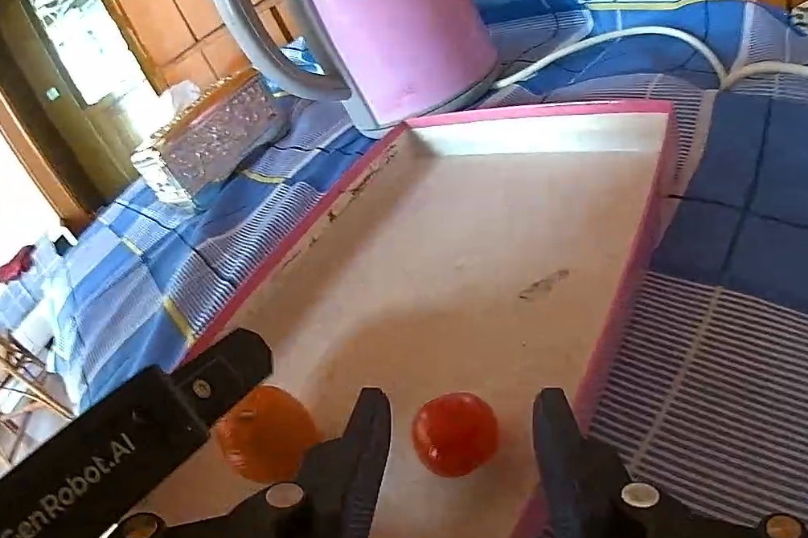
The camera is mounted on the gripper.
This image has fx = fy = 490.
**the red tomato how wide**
approx. 2.8 cm

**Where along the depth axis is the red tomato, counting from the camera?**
approx. 14.5 cm

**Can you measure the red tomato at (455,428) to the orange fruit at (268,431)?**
approx. 7.4 cm

